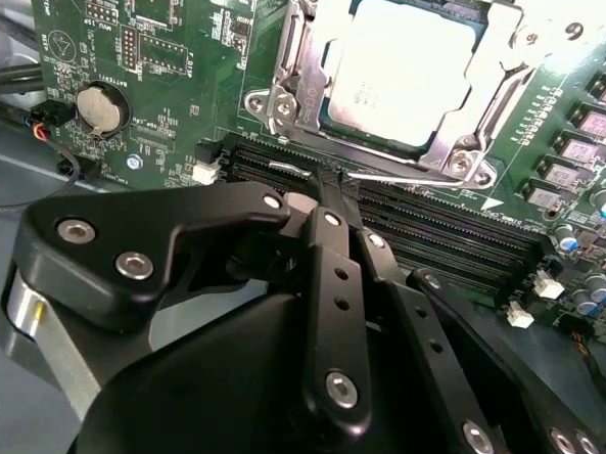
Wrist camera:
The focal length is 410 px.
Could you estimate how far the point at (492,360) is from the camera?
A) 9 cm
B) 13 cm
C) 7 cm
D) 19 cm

A)

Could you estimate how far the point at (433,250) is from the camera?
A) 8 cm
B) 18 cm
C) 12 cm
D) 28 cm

B)

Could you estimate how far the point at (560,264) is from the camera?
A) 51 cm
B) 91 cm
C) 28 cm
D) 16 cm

D)

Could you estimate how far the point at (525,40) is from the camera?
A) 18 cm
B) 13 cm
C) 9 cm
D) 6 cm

B)

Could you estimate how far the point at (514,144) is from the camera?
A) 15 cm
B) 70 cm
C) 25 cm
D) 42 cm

A)

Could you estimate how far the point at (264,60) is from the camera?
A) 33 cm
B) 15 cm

B)

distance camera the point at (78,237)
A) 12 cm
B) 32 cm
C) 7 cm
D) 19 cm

C)

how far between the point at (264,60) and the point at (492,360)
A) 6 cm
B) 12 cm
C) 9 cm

B)

